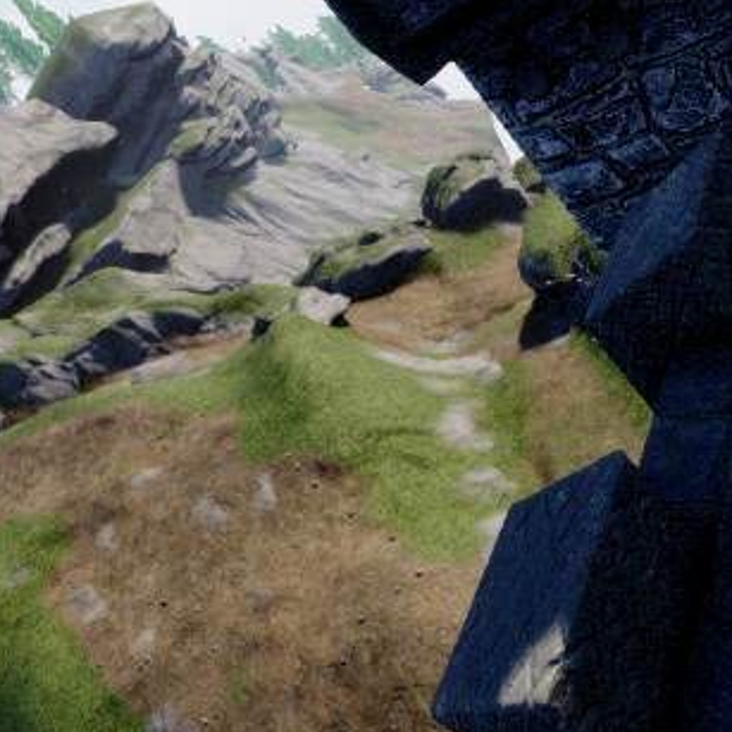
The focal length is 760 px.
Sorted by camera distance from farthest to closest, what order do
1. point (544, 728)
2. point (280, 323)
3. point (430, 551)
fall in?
point (280, 323) > point (430, 551) > point (544, 728)

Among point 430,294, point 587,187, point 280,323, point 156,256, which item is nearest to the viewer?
point 587,187

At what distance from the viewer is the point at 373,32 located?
7244 mm

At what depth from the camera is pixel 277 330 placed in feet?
119

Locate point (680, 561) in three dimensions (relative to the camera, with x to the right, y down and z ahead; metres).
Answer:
(1.76, 1.08, 4.16)

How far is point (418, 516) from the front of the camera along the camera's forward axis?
26.3 meters

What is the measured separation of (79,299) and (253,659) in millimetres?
47626

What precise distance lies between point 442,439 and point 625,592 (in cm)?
2634

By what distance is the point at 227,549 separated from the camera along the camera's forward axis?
95.1 feet

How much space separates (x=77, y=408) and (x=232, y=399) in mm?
10776

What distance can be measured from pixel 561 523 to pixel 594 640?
0.69 meters

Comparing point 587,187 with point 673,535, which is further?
point 587,187

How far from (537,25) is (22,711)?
29835 millimetres

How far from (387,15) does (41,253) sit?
229ft

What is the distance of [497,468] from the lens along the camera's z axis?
28125mm

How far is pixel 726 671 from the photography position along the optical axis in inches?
153

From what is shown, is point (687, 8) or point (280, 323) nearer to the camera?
point (687, 8)

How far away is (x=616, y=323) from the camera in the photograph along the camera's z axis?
18.8ft

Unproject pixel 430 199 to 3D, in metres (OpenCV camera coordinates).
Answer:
(4.54, -11.50, 51.09)

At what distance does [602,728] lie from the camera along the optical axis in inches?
141

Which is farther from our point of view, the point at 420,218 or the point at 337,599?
the point at 420,218

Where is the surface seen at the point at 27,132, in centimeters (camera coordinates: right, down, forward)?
(-3107, -2221, 7457)

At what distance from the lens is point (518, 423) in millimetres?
30113
